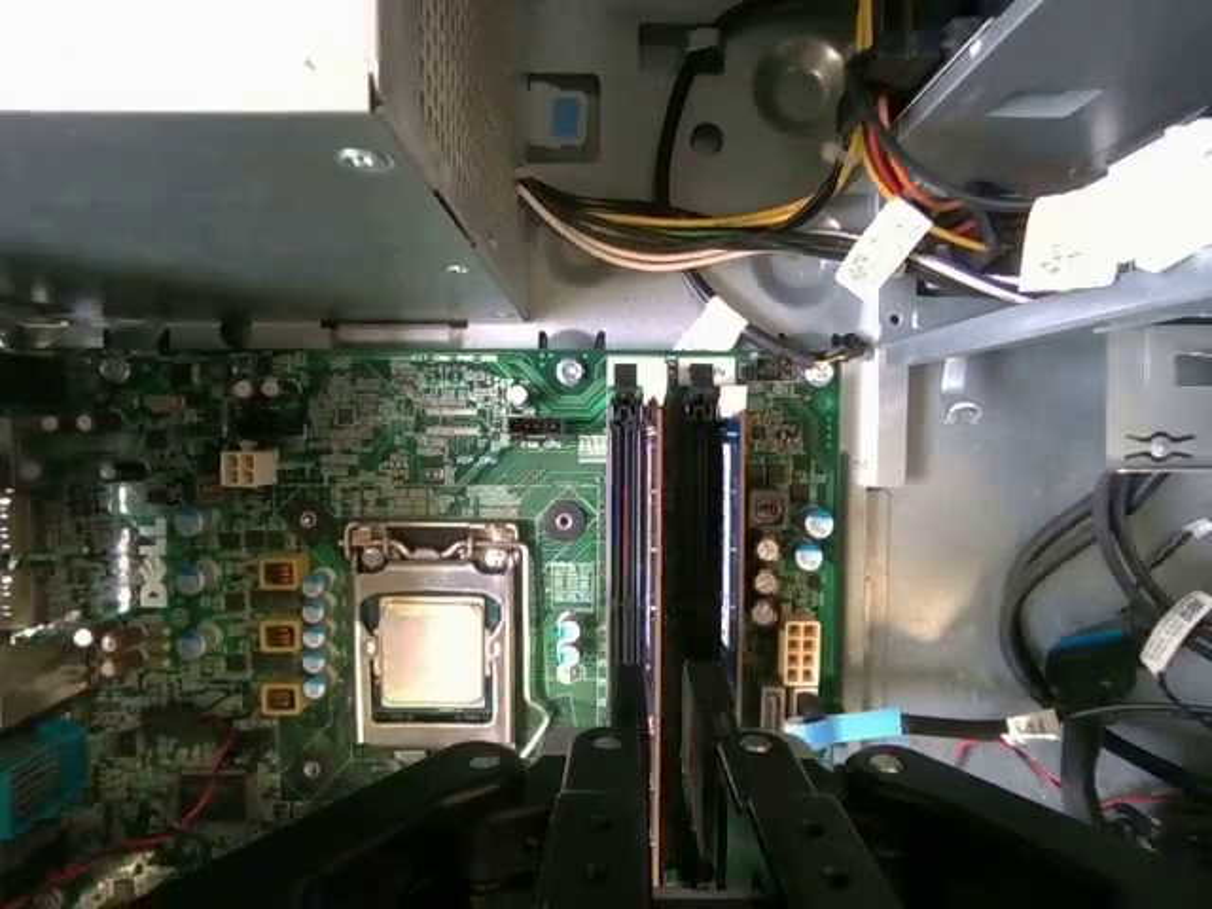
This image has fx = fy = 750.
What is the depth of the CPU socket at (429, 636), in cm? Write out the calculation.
Actual size ≈ 4.8 cm
Edges: (355, 636), (521, 636)
Apparent size = 521 - 355 = 166 px
Distance from the camera = focal length · actual size / apparent size = 750 · 4.8 / 166 = 21.7 cm
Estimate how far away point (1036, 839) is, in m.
0.081
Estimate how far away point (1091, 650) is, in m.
0.226
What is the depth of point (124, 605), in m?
0.220
